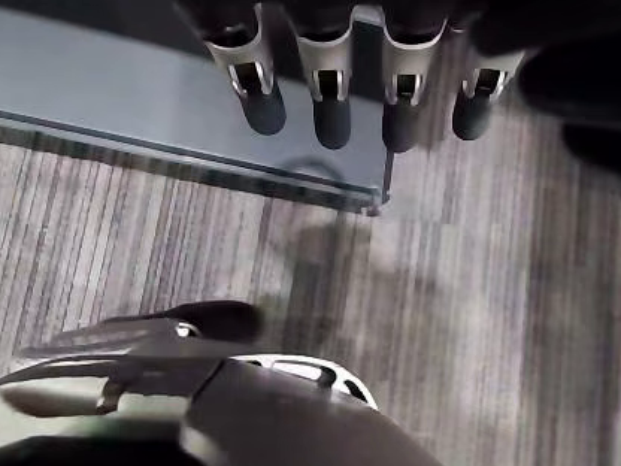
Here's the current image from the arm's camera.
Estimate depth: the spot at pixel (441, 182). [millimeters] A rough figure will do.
651 millimetres

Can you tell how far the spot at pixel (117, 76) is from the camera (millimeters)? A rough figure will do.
470 millimetres

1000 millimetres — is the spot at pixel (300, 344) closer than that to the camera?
yes

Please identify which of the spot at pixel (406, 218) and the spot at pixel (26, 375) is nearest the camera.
the spot at pixel (26, 375)

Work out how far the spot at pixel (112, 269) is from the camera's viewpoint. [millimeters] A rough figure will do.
584 millimetres

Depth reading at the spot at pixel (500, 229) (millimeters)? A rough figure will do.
651 millimetres

